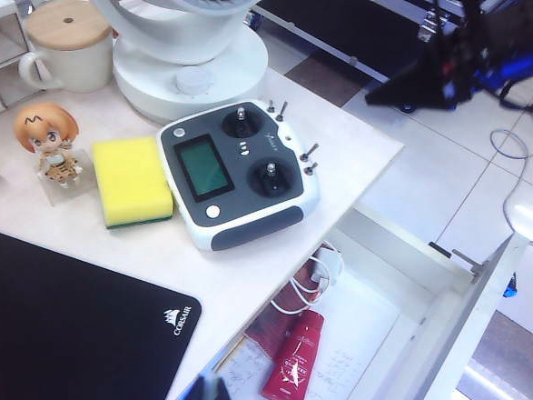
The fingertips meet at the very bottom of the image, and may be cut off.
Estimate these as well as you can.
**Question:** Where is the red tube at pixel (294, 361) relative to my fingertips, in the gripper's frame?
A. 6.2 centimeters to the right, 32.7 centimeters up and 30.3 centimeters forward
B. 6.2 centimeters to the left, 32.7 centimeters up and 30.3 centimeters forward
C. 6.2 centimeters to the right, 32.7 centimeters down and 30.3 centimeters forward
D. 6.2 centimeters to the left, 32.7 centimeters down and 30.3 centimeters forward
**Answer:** C.

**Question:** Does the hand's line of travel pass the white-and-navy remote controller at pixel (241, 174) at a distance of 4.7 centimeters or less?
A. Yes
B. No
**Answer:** B.

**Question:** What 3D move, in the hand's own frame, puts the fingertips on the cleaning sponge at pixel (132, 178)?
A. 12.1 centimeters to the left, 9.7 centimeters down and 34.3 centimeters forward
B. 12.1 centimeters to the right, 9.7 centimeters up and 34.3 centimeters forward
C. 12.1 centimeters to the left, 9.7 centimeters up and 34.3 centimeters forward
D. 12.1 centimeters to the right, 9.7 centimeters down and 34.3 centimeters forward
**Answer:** A.

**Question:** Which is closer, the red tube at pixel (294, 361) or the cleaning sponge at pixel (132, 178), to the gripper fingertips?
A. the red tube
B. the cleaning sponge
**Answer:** B.

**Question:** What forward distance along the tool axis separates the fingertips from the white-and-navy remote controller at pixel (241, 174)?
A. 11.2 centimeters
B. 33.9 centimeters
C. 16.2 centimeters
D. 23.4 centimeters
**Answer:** B.

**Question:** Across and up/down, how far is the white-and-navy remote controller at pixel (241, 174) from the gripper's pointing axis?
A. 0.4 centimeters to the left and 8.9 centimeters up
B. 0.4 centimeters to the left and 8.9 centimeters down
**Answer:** B.

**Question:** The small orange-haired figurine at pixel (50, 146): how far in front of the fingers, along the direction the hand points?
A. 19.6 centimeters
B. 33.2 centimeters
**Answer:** B.

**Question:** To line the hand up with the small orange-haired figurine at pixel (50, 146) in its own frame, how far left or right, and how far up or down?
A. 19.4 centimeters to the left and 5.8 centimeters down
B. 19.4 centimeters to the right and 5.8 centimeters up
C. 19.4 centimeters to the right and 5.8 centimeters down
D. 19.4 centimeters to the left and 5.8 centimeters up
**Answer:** A.

